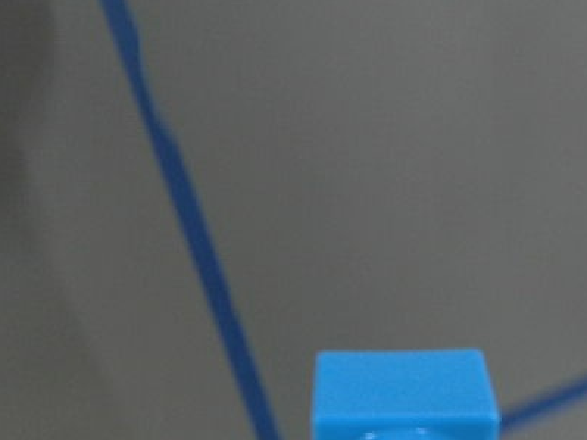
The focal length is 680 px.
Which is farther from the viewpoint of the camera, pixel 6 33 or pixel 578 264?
pixel 578 264

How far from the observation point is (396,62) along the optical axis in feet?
0.952

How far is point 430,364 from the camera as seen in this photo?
141 millimetres

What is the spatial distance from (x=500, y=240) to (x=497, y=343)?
0.048 meters

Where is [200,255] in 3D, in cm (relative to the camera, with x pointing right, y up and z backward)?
(-3.8, -1.5, -28.7)

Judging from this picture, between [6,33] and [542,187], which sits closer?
[6,33]

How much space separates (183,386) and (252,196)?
8.5 centimetres

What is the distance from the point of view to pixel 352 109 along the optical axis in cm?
29.0

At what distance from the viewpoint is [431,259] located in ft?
0.981

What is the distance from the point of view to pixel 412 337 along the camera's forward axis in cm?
30.2

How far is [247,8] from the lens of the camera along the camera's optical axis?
0.281 meters

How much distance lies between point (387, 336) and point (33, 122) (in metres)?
0.169

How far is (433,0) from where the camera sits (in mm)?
290

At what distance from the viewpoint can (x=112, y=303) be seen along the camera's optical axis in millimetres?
284

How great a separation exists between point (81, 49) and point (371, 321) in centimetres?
16.1

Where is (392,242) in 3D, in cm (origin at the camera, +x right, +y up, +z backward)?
(4.3, -1.0, -29.6)

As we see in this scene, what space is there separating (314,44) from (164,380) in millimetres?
153

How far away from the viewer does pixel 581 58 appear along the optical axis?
0.299 meters

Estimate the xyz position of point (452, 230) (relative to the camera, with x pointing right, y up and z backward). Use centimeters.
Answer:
(7.0, -0.4, -29.9)

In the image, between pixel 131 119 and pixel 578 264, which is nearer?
pixel 131 119

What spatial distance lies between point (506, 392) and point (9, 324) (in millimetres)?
216
